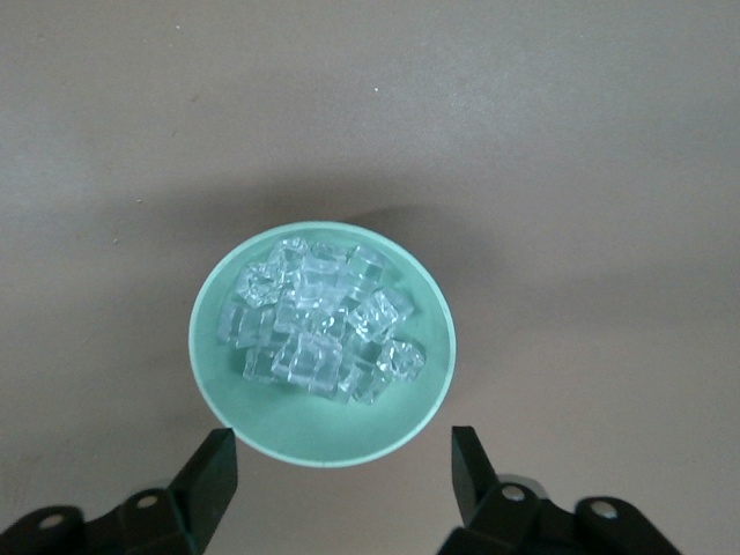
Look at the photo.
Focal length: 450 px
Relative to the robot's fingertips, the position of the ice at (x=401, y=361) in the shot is higher.
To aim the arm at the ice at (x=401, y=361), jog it 2.8 cm right and 0.2 cm up.
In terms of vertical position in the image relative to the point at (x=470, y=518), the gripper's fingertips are further up.
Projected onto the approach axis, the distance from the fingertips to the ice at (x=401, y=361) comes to 9.4 cm.
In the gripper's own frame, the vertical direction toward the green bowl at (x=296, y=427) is down.
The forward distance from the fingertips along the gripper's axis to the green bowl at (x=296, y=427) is 9.3 cm.
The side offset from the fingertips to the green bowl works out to 3.3 cm left.
